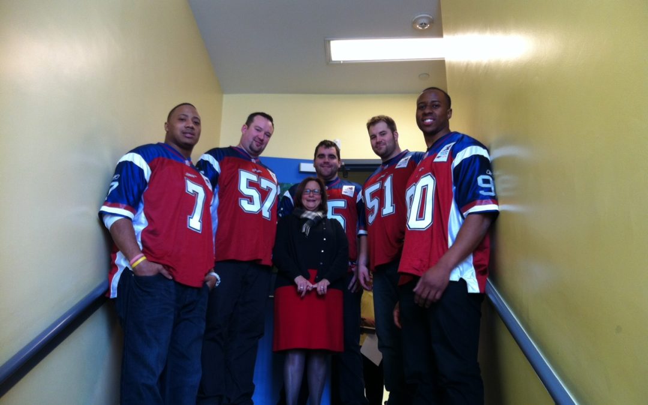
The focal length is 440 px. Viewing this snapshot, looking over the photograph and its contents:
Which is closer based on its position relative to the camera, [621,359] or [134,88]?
[621,359]

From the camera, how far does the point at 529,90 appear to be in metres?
1.54

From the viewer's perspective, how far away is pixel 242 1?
366 centimetres

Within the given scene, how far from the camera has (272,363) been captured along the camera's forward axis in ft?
9.36

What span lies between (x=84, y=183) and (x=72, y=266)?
35 centimetres

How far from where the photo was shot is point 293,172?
15.1ft

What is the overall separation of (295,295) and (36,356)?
1207mm

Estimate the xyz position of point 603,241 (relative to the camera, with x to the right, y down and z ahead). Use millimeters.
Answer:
(666, 93, 1051)

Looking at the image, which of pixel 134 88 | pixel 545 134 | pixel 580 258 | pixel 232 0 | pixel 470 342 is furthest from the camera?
pixel 232 0

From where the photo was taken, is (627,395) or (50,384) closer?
(627,395)

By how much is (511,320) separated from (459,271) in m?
0.26

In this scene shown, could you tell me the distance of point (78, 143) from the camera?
1824 millimetres

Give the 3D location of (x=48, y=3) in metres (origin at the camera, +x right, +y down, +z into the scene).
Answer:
(-1.03, -0.75, 1.65)

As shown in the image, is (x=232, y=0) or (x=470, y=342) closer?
(x=470, y=342)

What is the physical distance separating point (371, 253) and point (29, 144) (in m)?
1.64

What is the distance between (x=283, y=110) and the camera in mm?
4941

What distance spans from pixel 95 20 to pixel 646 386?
2.39 m

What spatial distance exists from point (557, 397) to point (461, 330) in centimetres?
49

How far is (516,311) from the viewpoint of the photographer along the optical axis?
5.36ft

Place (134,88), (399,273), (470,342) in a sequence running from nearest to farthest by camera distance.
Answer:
1. (470,342)
2. (399,273)
3. (134,88)

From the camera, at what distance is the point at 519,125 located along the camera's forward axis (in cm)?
162

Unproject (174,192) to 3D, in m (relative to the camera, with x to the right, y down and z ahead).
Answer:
(-0.69, -0.04, 2.04)

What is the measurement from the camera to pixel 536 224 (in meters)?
1.45
